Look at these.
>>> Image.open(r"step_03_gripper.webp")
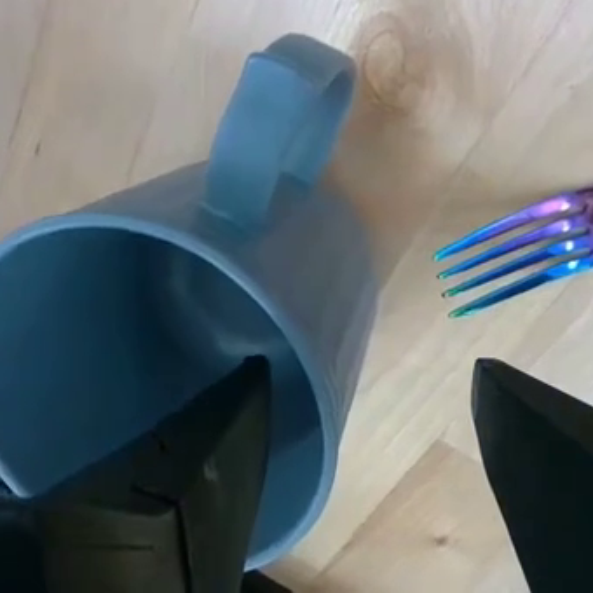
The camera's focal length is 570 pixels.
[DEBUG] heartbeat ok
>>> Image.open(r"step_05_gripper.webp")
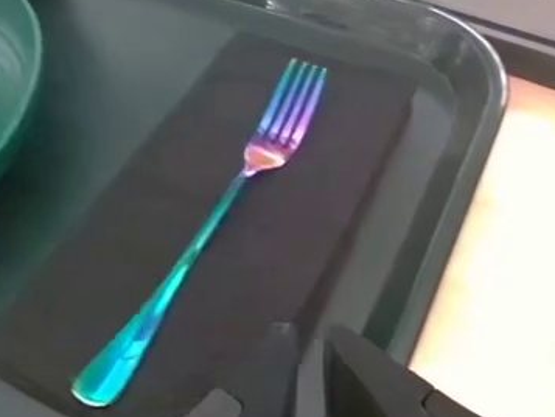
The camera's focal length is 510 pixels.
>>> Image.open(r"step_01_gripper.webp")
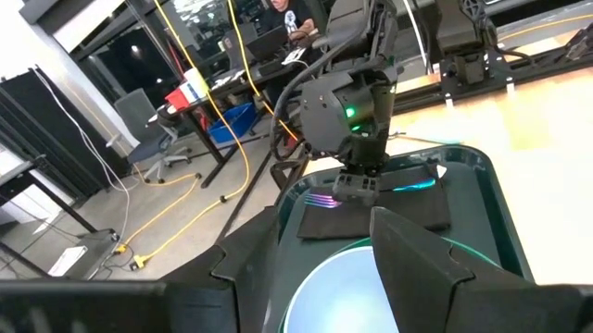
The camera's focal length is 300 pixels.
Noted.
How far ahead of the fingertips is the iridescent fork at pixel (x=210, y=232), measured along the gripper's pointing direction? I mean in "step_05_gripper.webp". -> ~145 millimetres
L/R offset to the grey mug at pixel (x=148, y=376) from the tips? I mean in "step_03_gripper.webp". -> 58 millimetres left
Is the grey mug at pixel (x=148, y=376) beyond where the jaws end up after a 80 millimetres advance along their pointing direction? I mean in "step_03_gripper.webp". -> no
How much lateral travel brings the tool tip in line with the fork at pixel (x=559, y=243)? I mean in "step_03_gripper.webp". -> 63 millimetres right
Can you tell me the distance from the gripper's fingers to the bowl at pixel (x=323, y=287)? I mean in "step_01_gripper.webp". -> ~241 millimetres
